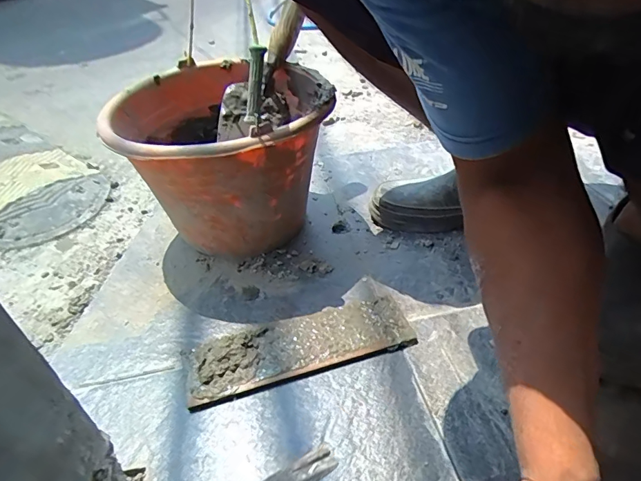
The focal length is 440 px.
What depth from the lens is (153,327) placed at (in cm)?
52.2

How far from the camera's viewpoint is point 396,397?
436 millimetres

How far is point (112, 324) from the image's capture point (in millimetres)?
532

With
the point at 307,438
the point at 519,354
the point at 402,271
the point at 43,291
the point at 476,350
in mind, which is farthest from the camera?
the point at 43,291

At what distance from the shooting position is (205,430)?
422mm

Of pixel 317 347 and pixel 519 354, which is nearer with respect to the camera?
pixel 519 354

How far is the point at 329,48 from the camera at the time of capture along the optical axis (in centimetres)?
190.1

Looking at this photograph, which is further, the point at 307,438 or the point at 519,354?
the point at 307,438

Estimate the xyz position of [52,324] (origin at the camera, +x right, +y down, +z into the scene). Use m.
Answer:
(-0.498, 0.156, 0.820)

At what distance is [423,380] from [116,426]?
0.308 meters

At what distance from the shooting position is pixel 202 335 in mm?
509

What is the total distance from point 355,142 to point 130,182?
1.985ft

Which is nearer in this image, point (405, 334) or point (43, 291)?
point (405, 334)

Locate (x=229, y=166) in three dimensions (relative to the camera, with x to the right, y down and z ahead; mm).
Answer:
(-101, -82, 488)

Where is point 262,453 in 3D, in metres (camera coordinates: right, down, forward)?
(-0.053, 0.194, 0.403)

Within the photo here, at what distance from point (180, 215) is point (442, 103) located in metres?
0.368

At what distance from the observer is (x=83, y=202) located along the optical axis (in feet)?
3.566

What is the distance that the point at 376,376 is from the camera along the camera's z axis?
1.494ft

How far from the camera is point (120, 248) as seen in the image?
98.0cm

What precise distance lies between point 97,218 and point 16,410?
0.904 metres

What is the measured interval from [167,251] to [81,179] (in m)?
0.689

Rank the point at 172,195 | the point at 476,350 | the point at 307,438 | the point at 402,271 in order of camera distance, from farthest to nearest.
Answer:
the point at 402,271 → the point at 172,195 → the point at 476,350 → the point at 307,438

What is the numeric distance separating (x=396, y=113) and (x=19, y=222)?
1.007 metres
